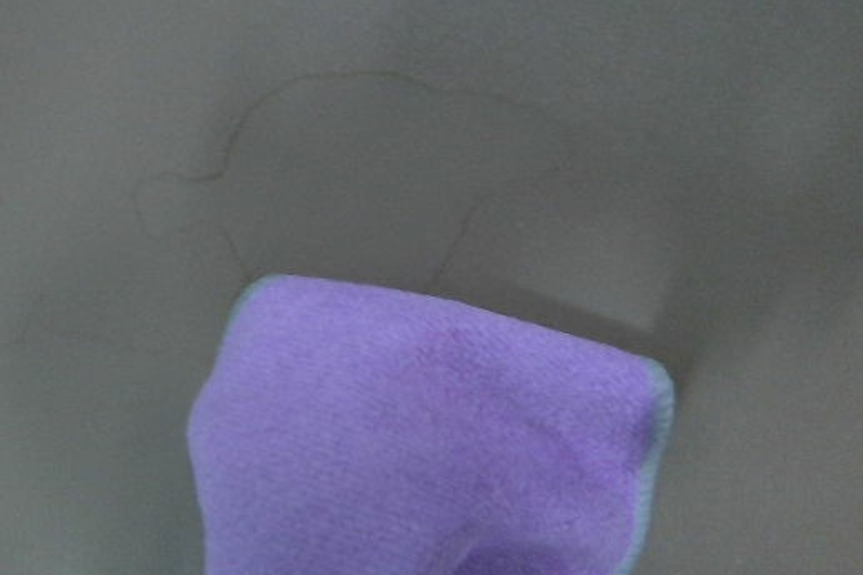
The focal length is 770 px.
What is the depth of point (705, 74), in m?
0.171
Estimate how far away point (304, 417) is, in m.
0.162
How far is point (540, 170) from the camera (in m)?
0.181
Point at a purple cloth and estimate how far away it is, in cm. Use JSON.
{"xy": [425, 470], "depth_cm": 15.7}
